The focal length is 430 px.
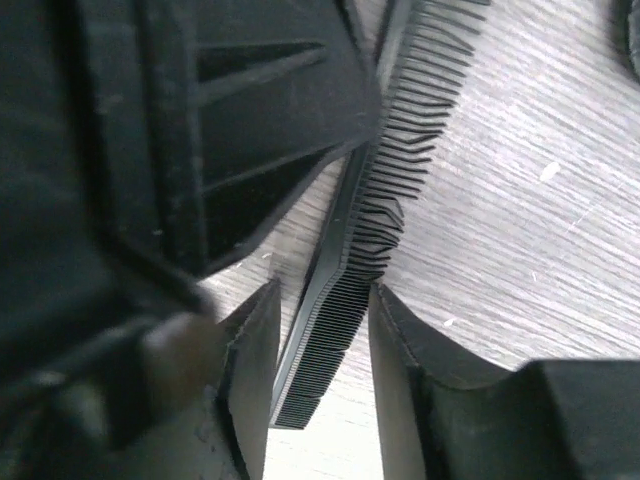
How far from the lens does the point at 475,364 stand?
3.02 inches

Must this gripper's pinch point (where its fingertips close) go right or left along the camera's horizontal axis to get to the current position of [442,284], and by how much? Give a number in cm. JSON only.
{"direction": "right", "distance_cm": 4.1}

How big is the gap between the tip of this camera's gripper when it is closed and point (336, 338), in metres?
0.02

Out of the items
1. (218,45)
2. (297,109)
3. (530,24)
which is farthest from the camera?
(530,24)

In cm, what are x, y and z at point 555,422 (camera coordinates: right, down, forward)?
(1.7, 1.3, 3.1)

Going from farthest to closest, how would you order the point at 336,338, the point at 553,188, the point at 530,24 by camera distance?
the point at 336,338 > the point at 553,188 > the point at 530,24

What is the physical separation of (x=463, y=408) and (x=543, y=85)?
0.338 ft

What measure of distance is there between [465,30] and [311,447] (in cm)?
17.2

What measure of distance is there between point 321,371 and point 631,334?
0.12 metres

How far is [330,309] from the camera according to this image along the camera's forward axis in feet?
0.50

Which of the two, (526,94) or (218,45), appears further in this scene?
(526,94)

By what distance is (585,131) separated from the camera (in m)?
0.12

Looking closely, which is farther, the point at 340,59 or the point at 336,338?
the point at 336,338

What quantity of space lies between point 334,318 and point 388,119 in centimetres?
7.1

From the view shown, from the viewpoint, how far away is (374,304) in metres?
0.12

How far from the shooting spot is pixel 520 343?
0.16 meters

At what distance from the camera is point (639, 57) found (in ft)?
0.33

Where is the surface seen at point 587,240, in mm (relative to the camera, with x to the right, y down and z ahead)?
(86, 0, 136)

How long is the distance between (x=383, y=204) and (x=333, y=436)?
4.38 inches

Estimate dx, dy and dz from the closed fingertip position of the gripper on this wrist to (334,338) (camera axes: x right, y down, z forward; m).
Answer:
(0.004, 0.019, 0.009)

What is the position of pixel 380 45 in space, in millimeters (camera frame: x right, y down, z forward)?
(16, -50, 111)

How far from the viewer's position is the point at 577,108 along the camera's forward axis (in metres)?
0.12

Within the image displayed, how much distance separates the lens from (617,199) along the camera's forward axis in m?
0.13

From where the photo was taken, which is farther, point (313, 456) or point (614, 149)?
point (313, 456)

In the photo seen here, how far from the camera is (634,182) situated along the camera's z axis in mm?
126

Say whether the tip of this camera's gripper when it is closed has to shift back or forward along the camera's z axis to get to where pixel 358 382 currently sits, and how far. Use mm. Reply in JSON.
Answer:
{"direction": "forward", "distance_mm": 20}

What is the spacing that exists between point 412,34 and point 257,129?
2.39 inches
